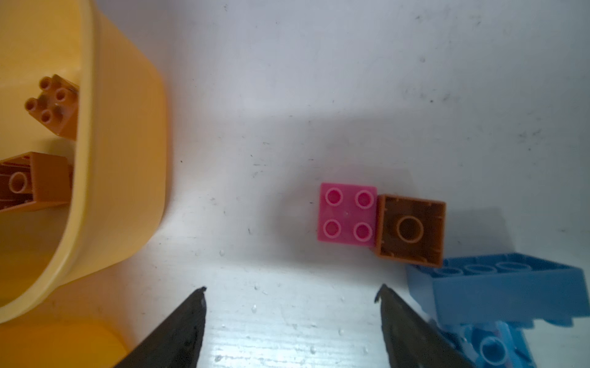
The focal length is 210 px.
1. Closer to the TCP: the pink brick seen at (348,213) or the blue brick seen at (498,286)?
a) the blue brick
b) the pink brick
b
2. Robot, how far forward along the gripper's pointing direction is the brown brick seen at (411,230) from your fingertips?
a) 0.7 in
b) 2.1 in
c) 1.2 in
c
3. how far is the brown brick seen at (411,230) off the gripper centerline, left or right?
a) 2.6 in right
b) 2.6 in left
a
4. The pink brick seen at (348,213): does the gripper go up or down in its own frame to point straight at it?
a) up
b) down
a
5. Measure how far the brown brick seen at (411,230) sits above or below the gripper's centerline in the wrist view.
0.5 in up
